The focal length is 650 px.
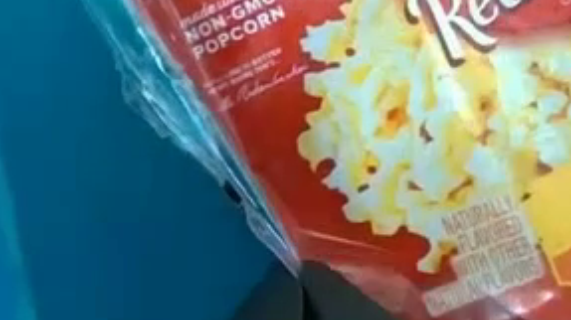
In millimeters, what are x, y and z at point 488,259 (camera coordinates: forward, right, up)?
(115, 35, -17)

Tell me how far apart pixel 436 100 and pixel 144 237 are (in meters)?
0.063

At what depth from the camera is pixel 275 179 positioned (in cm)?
11.2

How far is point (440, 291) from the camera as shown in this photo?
115 millimetres

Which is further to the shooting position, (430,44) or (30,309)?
(30,309)

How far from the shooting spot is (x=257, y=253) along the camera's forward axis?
0.428ft

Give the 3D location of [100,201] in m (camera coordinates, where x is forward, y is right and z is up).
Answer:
(0.129, -0.038, -0.009)

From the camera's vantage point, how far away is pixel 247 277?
0.131 metres

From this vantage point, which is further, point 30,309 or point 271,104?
point 30,309

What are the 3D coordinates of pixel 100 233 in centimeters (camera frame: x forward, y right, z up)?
(12.9, -3.8, -1.5)

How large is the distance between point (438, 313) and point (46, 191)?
80 mm

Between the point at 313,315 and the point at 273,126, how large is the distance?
0.038 m

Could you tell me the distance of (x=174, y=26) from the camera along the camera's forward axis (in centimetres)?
10.8

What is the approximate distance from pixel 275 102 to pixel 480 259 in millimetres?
45

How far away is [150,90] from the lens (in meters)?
0.113

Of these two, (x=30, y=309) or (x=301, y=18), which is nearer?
(x=301, y=18)

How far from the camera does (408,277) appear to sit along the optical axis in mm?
114

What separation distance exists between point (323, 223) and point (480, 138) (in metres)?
0.030

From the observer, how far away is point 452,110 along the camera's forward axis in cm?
11.2

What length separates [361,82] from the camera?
0.111 metres
